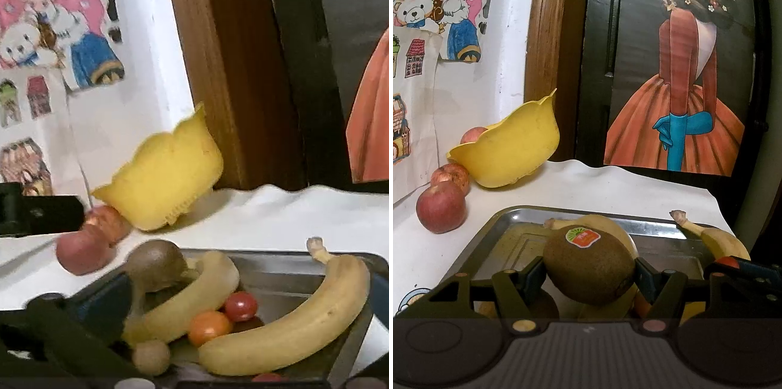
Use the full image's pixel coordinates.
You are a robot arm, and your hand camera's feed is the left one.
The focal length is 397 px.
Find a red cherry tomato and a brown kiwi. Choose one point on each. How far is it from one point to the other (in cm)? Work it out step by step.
Red cherry tomato: pixel (242, 305), depth ≈ 30.7 cm
Brown kiwi: pixel (156, 264), depth ≈ 34.9 cm
Offset across the image ≈ 8.3 cm
Depth offset = 34.9 - 30.7 = 4.2 cm
Total distance = sqrt(offset across the image^2 + depth offset^2) = sqrt(8.3^2 + 4.2^2) = 9.3 cm
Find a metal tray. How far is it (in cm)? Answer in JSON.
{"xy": [273, 275], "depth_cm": 36.7}
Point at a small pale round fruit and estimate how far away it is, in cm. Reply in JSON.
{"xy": [150, 357], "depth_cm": 25.5}
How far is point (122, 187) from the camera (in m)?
0.495
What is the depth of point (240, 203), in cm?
61.8
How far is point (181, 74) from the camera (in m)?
0.702
